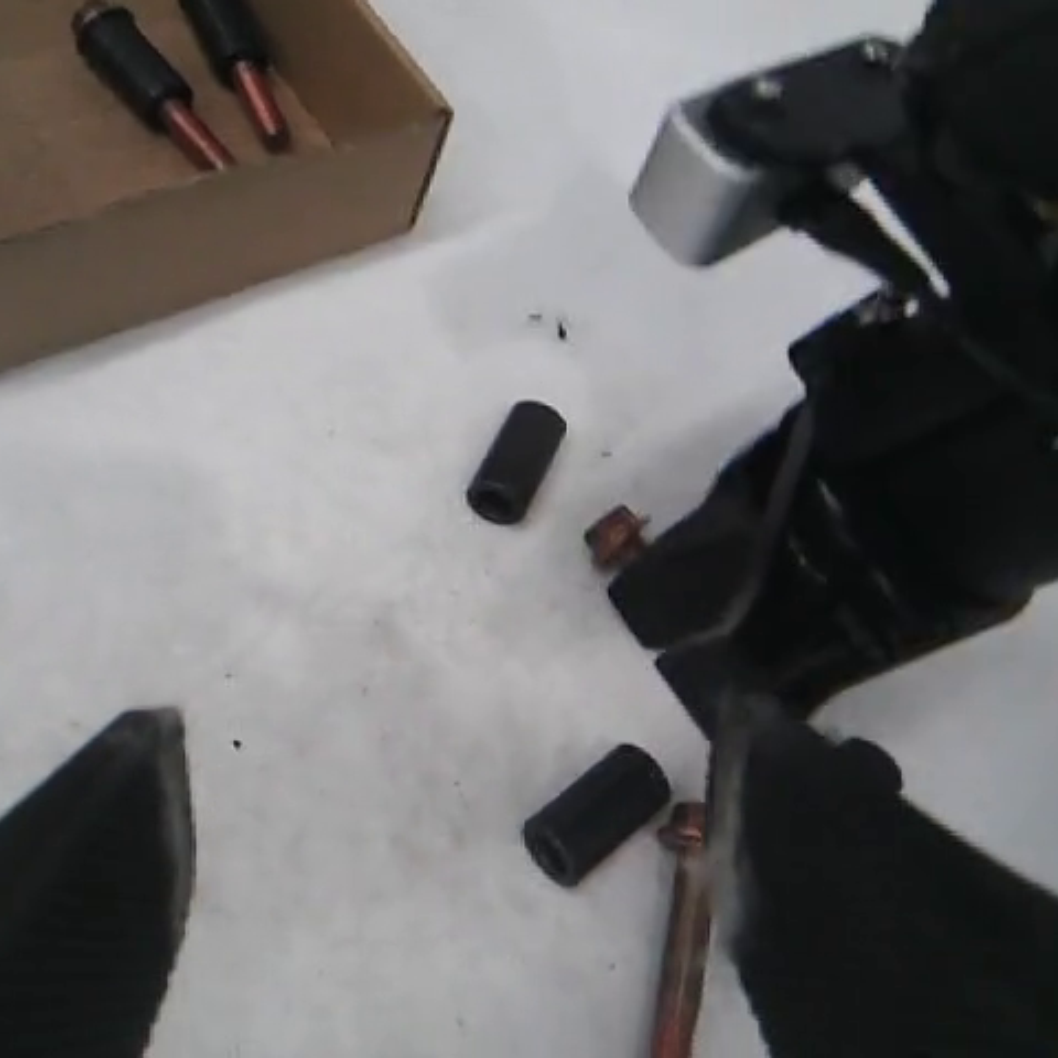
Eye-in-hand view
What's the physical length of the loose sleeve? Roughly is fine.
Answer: Approximately 4 cm.
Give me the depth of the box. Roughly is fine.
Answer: Approximately 28 cm.
